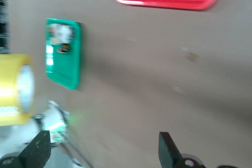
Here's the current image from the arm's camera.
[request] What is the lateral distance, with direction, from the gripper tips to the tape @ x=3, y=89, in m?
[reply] Left by 0.175m.
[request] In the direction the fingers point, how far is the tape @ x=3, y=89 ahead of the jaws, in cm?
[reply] Approximately 13.7cm.
